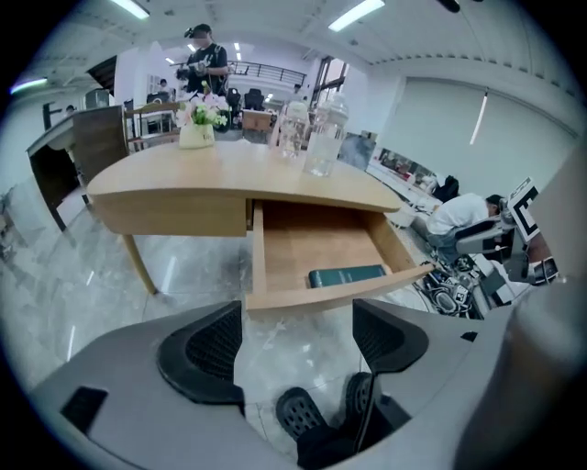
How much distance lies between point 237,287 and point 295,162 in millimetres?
521

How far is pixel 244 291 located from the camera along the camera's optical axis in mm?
521

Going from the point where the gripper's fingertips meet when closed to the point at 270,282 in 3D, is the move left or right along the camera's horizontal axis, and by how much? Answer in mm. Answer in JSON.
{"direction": "left", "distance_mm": 54}

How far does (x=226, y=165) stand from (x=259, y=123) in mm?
3073

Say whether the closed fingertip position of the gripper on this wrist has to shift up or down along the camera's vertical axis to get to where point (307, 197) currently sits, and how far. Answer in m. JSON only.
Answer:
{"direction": "up", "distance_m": 0.116}

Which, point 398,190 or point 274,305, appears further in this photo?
point 398,190

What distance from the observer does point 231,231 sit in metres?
0.290

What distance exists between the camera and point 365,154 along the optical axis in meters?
2.657

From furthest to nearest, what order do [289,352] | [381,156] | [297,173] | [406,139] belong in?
[381,156]
[406,139]
[289,352]
[297,173]

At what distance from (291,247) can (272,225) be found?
7.2cm

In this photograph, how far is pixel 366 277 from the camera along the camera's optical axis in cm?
25.1

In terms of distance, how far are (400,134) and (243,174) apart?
3.497 meters

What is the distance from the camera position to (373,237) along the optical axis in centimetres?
37.1

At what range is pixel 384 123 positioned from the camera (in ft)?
7.401

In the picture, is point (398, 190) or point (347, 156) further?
point (347, 156)

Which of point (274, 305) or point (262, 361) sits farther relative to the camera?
point (262, 361)

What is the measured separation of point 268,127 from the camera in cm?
247.3

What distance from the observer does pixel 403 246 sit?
0.287m

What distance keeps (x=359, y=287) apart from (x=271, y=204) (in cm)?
29.5

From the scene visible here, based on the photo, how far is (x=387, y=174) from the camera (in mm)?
2442

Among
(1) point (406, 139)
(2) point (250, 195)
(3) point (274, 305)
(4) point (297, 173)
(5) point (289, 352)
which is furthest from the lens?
(1) point (406, 139)

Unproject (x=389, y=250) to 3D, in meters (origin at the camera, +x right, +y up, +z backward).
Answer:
(0.238, -0.042, -0.321)

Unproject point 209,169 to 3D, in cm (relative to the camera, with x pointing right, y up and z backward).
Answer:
(-18.0, 13.2, -24.2)

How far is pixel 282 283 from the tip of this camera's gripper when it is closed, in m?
0.127

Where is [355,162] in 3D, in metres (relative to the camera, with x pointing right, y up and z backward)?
(1.283, 1.571, -2.753)

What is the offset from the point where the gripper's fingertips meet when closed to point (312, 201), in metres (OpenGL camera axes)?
(0.019, 0.111, -0.131)

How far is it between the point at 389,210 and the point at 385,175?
2.951 m
